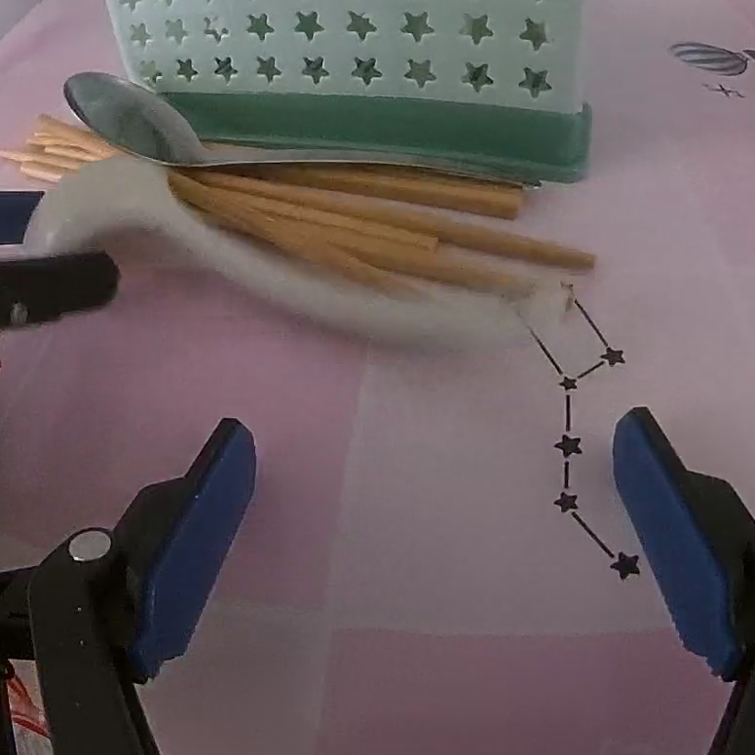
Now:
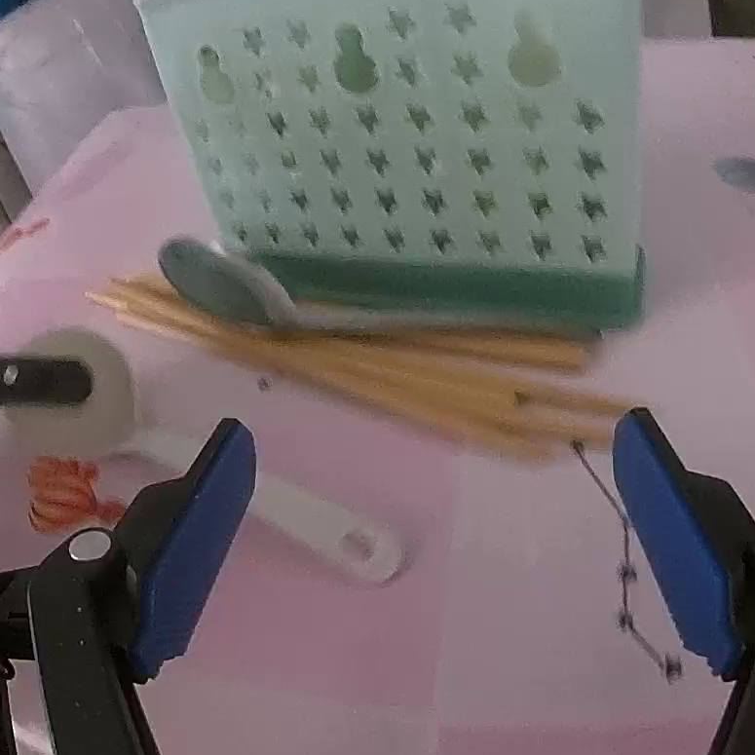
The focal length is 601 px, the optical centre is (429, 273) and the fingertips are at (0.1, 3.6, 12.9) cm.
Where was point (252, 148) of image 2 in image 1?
out of view
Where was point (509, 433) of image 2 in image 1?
[429, 279]
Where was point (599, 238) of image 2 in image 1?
[543, 70]
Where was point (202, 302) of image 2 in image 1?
[101, 134]
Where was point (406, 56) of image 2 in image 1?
out of view
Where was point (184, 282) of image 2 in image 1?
[87, 115]
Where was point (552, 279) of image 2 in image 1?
[488, 114]
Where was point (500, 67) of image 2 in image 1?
out of view
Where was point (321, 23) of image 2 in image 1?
out of view
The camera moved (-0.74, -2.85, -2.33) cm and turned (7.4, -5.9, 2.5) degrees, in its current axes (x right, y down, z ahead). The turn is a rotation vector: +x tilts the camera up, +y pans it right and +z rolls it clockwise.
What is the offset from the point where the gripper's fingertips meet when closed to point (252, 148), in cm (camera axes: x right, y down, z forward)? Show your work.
Same point in image 1: out of view, so can't triangulate
Estimated depth ~ 21.6 cm
Right of the camera ~ -6.7 cm
Down from the camera ~ -4.7 cm
From the fingertips = (right, down, depth) - fingertips = (-6.7, -4.7, 21.6) - (0.1, 3.6, 12.9) = (-6.8, -8.3, 8.7) cm
Would the fingertips close on that exact spot? no
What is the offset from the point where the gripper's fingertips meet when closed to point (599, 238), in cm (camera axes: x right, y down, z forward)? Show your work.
Same point in image 1: (543, 70)
Lens distortion: too large to triangulate
Estimated depth ~ 19.5 cm
Right of the camera ~ 5.7 cm
Down from the camera ~ -1.2 cm
From the fingertips = (right, down, depth) - fingertips = (5.7, -1.2, 19.5) - (0.1, 3.6, 12.9) = (5.6, -4.8, 6.6) cm
Would the fingertips close on that exact spot? no
